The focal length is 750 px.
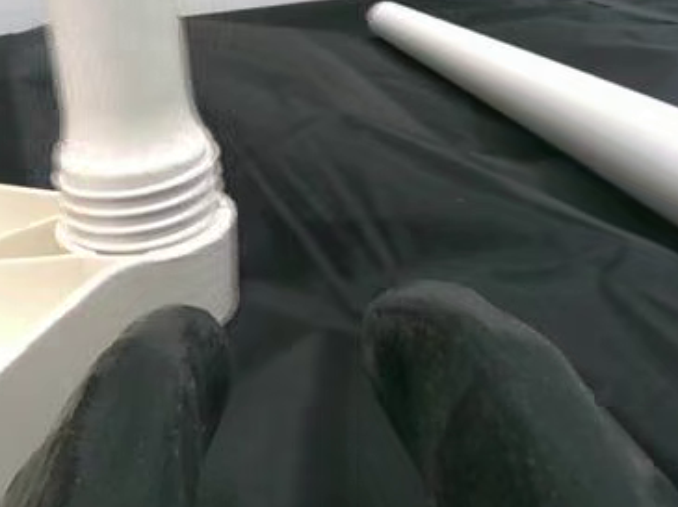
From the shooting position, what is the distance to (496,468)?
6.9 cm

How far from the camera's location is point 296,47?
1.649ft

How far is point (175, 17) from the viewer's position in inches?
7.22

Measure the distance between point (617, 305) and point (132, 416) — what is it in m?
0.179

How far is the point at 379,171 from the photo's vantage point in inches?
11.82

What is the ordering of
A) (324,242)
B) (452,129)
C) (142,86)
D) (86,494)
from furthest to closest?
(452,129) > (324,242) > (142,86) > (86,494)

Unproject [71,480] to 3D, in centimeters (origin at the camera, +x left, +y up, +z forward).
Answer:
(2.2, -1.9, 6.1)

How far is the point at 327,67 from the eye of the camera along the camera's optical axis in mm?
450

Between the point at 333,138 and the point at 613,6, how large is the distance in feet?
1.151

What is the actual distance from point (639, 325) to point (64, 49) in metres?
0.164

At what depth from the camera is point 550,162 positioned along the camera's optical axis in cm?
32.4

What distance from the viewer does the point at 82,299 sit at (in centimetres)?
17.5

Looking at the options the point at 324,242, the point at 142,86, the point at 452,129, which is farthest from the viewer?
the point at 452,129

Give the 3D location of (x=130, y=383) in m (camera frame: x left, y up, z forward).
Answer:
(0.020, -0.013, 0.071)

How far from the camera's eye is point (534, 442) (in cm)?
6.6

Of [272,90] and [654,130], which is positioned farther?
[272,90]

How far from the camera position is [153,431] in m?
0.066

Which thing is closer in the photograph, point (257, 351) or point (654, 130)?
point (257, 351)

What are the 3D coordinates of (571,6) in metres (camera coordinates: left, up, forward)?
(-0.175, 0.189, 0.601)

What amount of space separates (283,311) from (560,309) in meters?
0.077

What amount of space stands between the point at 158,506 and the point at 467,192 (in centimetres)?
23.8

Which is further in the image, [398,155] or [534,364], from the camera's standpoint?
[398,155]

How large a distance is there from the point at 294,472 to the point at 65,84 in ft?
0.354
